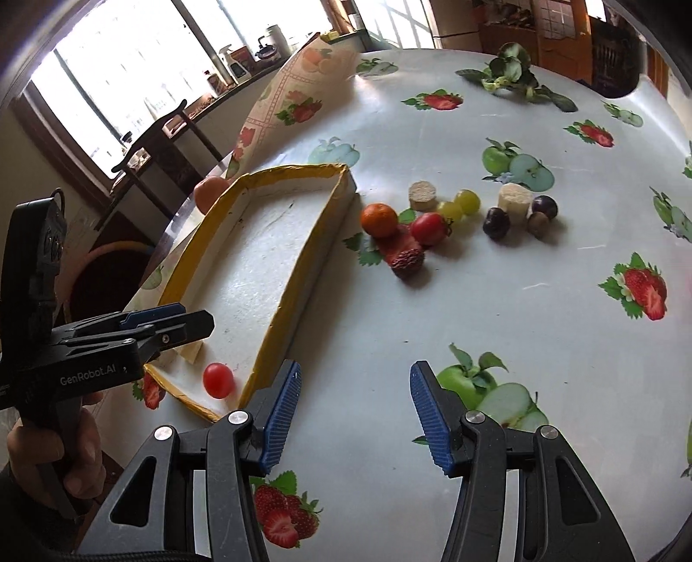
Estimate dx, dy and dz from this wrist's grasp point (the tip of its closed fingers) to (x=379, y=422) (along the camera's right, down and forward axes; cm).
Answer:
(1.7, 5.1, 4.2)

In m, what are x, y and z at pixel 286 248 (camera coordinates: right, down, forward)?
(-0.076, -0.056, 0.293)

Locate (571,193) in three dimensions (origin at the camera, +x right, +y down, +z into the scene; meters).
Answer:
(0.240, -0.115, 0.203)

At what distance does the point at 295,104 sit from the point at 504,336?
0.527 metres

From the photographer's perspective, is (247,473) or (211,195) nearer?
(247,473)

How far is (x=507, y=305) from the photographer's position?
0.598 ft

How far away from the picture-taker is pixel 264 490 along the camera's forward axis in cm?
16.6

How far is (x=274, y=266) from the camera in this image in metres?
0.285

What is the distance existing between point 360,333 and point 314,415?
75mm

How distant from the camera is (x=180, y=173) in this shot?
93.9 cm

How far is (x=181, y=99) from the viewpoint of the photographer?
2.910 ft

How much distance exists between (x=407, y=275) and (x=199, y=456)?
0.198 meters

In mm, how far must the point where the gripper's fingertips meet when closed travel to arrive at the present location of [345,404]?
72

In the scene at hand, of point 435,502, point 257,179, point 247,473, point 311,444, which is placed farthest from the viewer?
point 257,179

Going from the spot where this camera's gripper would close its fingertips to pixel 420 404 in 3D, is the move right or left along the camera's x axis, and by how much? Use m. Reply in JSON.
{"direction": "right", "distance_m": 0.025}

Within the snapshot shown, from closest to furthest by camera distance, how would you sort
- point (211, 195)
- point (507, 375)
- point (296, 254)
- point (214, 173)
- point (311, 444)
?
point (507, 375) < point (311, 444) < point (296, 254) < point (211, 195) < point (214, 173)

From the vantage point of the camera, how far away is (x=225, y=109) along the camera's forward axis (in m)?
0.956

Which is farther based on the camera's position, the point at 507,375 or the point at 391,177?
the point at 391,177

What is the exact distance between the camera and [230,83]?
926 mm

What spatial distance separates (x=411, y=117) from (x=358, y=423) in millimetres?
384

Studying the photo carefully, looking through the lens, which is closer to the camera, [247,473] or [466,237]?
[247,473]

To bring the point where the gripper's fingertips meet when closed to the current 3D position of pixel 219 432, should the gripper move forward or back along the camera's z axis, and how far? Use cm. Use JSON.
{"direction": "back", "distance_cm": 6.3}

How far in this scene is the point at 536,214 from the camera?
190 mm

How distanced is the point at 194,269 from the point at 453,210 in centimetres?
31.8

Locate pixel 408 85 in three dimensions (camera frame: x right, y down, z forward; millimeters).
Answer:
(95, -361, 341)

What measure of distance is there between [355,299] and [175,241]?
0.509 m

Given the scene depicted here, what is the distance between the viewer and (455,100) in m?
0.303
